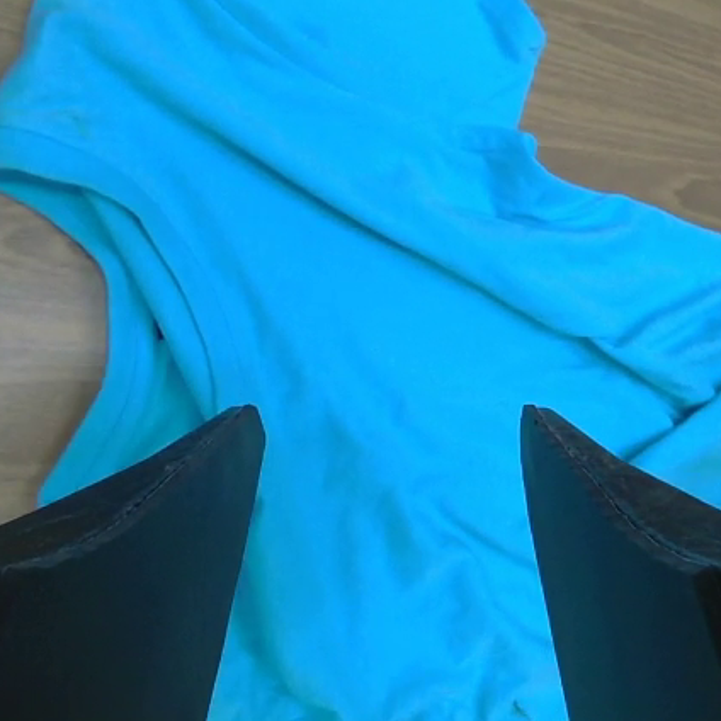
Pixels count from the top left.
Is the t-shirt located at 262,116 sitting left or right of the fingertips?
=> Pretty sure it's left.
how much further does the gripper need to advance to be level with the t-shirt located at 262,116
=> About 20.0cm.
